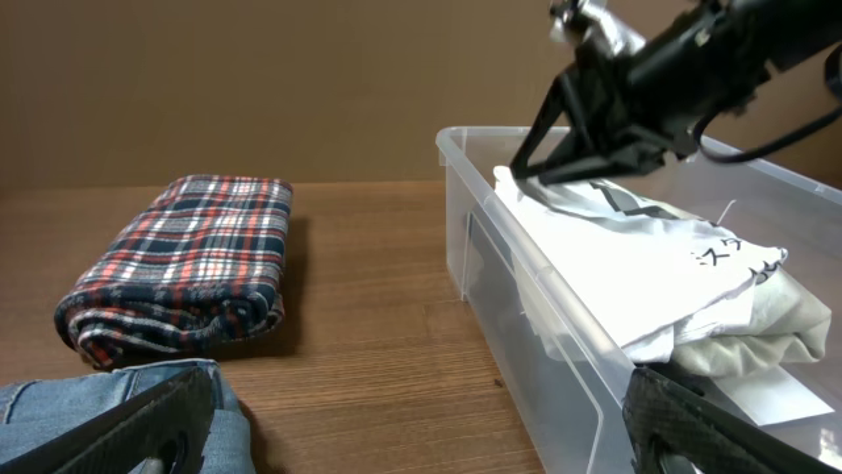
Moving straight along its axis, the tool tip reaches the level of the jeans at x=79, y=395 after 0.08 m.
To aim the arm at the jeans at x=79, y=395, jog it 0.17 m left and 0.09 m down.
